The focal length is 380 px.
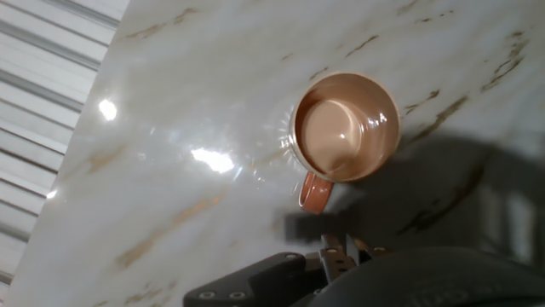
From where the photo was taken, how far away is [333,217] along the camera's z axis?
0.39m

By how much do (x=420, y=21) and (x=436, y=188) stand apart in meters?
0.17

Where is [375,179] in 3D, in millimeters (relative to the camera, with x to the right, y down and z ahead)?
(99, 25, 389)

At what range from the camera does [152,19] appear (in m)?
0.38

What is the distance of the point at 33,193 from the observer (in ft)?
1.24

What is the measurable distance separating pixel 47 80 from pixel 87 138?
0.07 m

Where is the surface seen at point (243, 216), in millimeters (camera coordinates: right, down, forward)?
(-34, 61, 382)

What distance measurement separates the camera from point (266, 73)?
38.6cm

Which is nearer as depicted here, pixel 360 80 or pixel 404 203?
pixel 360 80

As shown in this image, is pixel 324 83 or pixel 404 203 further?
pixel 404 203

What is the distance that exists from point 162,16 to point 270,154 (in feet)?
0.57

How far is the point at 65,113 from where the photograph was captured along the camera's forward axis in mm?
380

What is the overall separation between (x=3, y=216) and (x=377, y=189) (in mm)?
369

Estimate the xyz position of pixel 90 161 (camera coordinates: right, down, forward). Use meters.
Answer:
(-0.183, 0.006, 0.378)

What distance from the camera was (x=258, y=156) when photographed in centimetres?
38.4

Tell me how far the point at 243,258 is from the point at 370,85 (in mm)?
205

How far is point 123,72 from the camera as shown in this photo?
0.38 metres

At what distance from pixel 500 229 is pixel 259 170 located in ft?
0.83

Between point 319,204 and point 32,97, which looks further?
point 32,97

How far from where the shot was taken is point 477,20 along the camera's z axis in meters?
0.40

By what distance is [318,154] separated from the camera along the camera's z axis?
0.39 m
